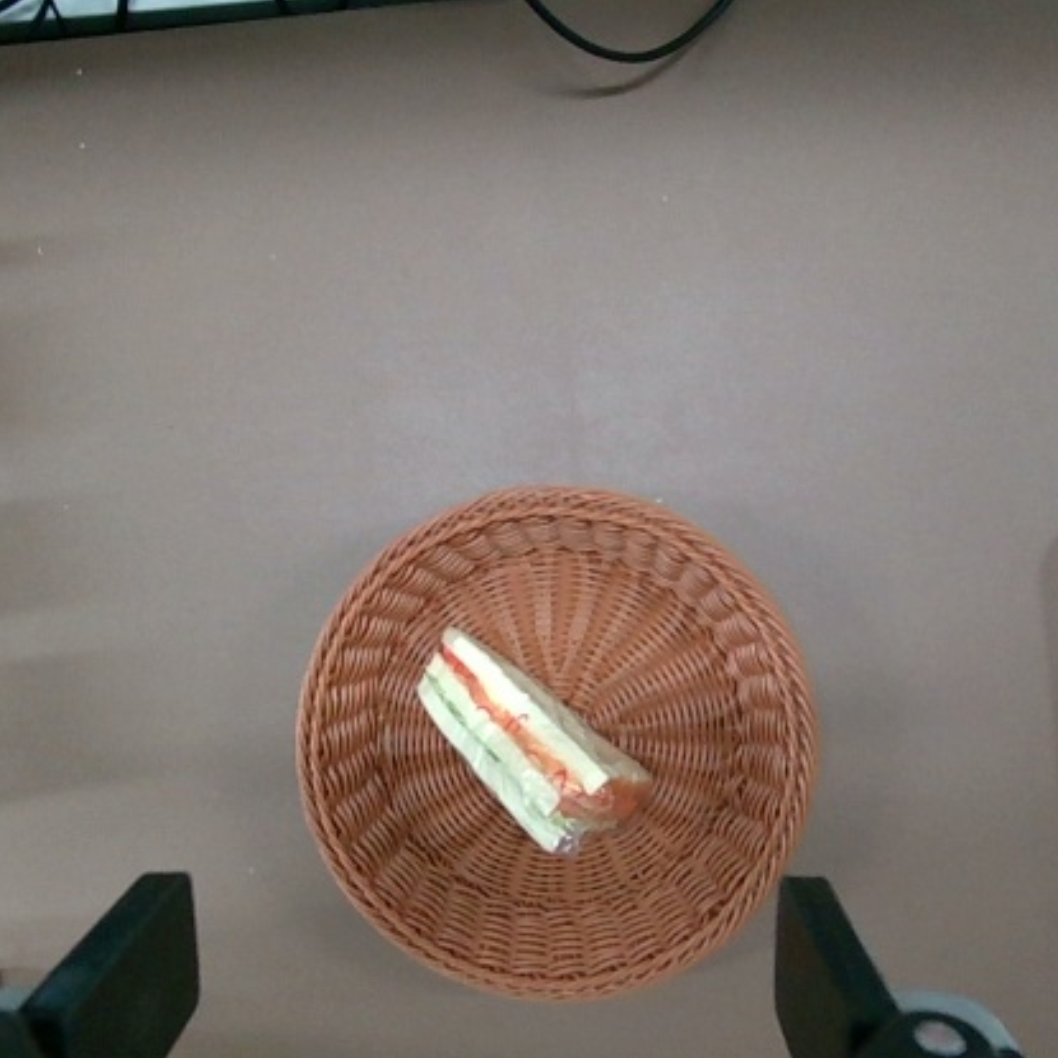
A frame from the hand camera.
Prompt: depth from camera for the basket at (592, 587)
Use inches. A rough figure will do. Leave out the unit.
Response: 23

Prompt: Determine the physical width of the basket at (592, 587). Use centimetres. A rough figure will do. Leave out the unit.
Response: 29

